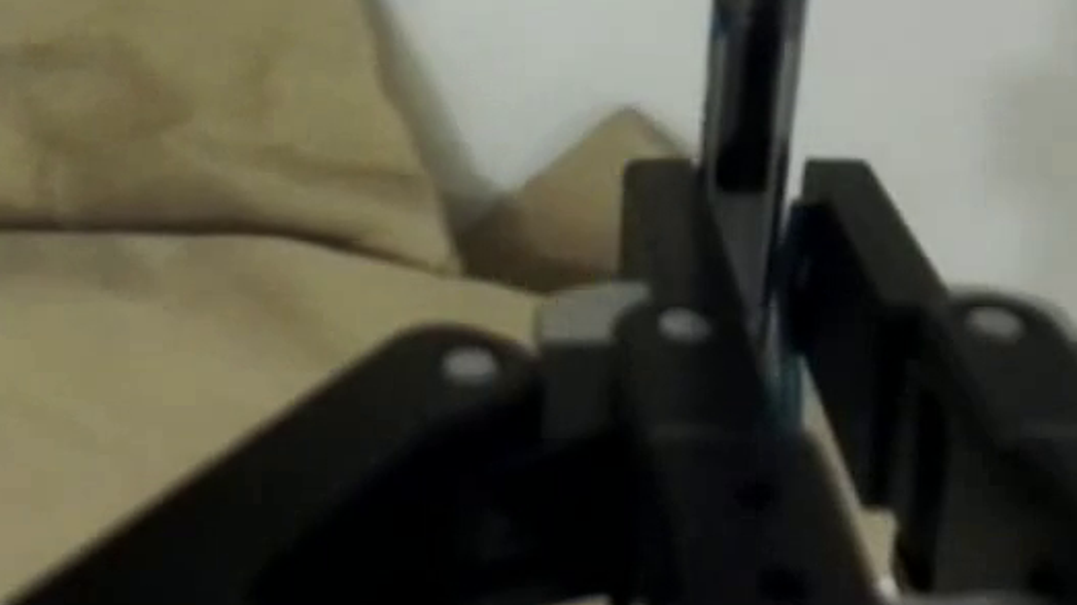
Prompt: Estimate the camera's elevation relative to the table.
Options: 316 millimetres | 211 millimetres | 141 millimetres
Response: 211 millimetres

